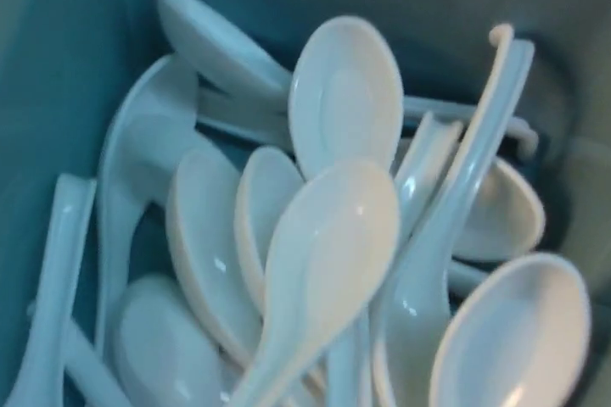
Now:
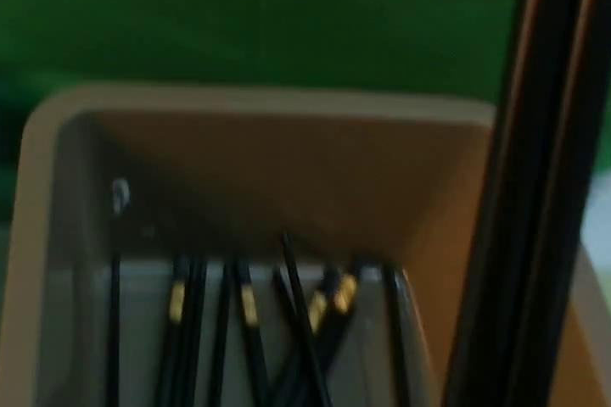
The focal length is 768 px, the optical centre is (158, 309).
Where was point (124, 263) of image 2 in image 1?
out of view
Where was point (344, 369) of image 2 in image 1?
out of view
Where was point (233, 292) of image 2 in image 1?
out of view
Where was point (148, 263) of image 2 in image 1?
out of view
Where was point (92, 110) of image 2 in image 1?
out of view
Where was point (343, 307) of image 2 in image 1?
out of view
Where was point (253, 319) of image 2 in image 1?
out of view
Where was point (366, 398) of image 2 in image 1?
out of view
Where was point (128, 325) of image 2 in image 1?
out of view
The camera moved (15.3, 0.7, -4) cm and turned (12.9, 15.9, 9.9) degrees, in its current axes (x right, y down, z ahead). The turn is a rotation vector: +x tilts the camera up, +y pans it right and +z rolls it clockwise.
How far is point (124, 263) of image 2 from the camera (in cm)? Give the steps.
Same point in image 1: out of view, so can't triangulate
Depth ≈ 36.8 cm
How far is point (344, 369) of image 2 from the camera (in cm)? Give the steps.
Same point in image 1: out of view, so can't triangulate
Depth ≈ 35.0 cm
